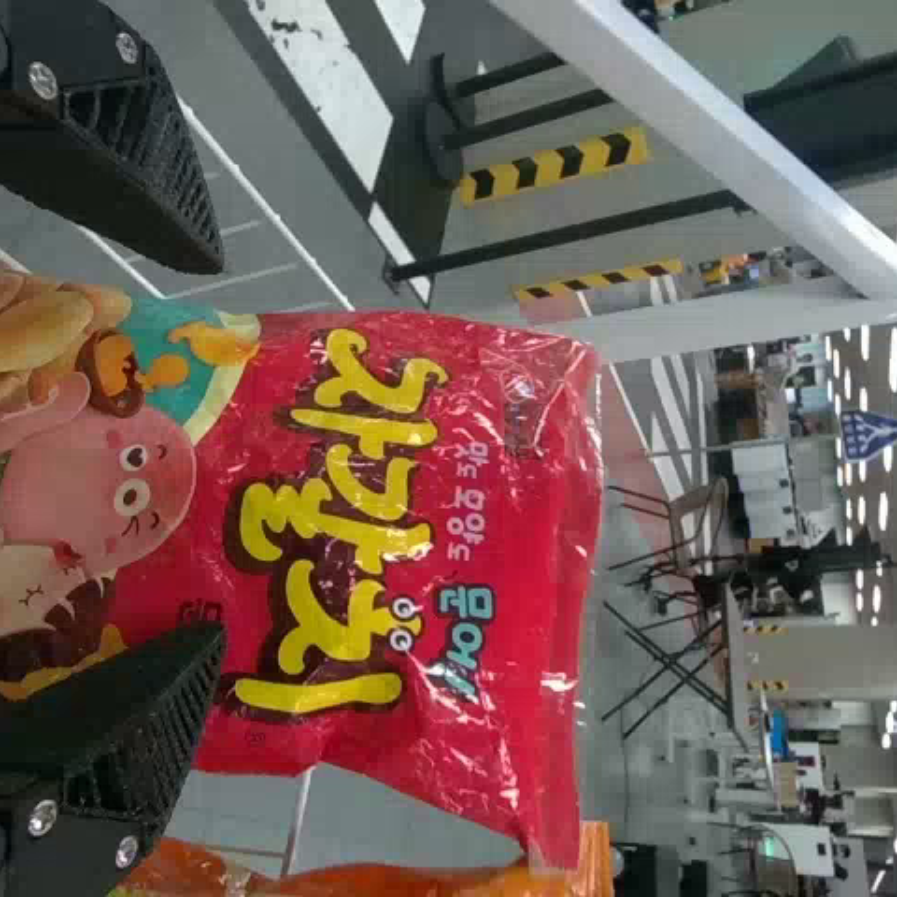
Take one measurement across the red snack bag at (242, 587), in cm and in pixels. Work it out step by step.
True size ≈ 14.4 cm
Edge pixels: (222, 769), (273, 315)
Apparent size = √((273 - 222)² + (769 - 315)²) = 457 px
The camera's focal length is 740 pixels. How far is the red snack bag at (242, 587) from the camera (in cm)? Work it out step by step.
Depth = focal length × true size / apparent size = 740 × 14.4 / 457 = 23.3 cm
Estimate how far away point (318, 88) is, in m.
2.138
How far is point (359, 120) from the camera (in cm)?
232.7
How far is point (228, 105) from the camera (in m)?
1.772
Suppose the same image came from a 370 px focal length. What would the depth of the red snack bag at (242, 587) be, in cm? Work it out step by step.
Depth = focal length × true size / apparent size = 370 × 14.4 / 457 = 11.7 cm
